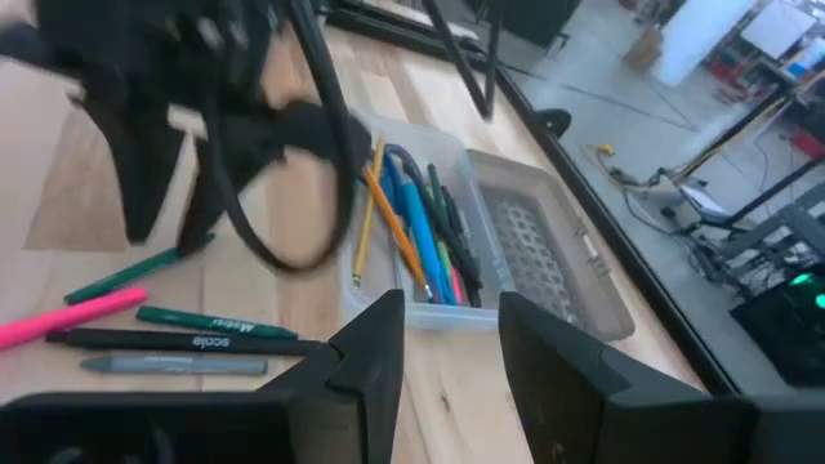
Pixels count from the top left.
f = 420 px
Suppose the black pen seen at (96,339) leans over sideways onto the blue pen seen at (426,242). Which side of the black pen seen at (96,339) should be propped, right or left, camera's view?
Right
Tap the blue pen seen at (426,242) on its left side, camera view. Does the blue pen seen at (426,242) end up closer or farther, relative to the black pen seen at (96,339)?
Farther
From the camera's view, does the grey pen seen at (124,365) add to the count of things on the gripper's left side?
Yes
